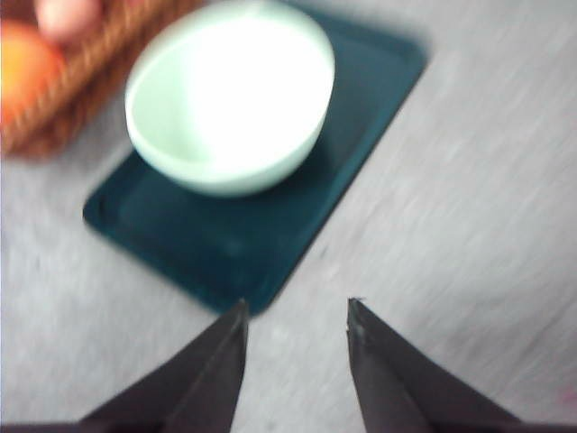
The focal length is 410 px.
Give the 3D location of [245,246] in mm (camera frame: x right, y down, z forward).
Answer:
(-35, 21, 278)

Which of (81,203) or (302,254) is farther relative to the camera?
(81,203)

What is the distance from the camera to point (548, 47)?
0.332 m

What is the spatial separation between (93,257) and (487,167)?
286mm

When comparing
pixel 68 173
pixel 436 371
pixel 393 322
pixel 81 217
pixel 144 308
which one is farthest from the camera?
pixel 68 173

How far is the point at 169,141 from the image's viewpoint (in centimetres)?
28.9

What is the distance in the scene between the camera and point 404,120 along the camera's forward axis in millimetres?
316

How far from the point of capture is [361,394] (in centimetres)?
10.4

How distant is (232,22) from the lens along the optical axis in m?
0.293

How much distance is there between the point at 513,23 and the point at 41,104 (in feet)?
1.221

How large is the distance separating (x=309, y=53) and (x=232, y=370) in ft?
0.758

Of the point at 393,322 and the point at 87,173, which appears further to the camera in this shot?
the point at 87,173

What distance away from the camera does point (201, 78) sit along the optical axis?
0.307 m

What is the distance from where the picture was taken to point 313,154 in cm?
30.6

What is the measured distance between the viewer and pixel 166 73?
28.9 centimetres

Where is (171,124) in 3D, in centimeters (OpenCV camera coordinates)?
(-9.0, -6.6, 29.6)

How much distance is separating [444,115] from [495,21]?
113mm

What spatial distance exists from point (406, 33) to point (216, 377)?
0.350 m

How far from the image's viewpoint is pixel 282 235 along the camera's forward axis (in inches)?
10.96

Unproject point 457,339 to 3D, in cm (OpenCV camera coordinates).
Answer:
(9.4, 7.3, 24.0)

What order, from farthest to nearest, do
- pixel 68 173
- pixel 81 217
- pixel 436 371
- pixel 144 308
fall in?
1. pixel 68 173
2. pixel 81 217
3. pixel 144 308
4. pixel 436 371

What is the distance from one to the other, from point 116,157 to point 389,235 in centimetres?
22.3
